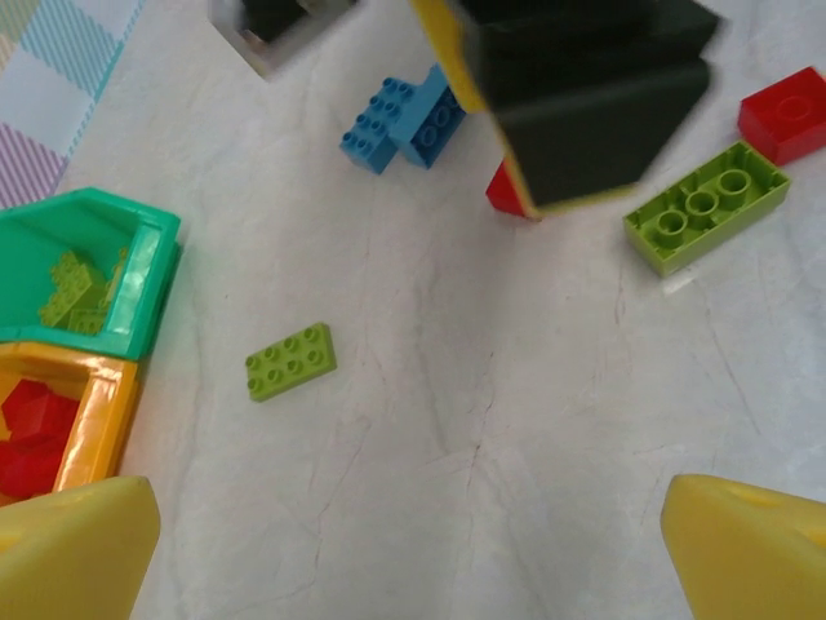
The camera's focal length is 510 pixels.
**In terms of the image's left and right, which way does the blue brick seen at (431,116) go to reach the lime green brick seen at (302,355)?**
Left

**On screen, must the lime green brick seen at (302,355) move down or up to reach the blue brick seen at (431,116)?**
Up

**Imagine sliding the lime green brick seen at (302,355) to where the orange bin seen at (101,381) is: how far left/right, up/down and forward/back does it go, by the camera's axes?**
Left 15.0 cm, then down 2.1 cm, then forward 3.1 cm

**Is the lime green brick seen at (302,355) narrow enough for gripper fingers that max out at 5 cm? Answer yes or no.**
Yes

